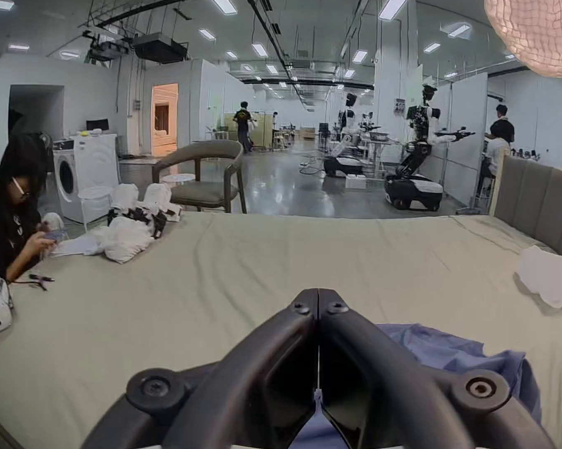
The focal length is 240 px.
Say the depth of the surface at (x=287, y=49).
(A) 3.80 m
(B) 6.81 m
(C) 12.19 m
B
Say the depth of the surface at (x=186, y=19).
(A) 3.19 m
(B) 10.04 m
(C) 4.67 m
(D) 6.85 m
C
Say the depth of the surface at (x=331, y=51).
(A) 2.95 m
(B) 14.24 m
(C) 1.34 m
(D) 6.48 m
D
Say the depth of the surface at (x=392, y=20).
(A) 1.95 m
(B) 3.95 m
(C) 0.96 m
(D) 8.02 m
B
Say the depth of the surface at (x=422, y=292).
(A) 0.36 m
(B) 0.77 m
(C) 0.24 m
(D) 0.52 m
D
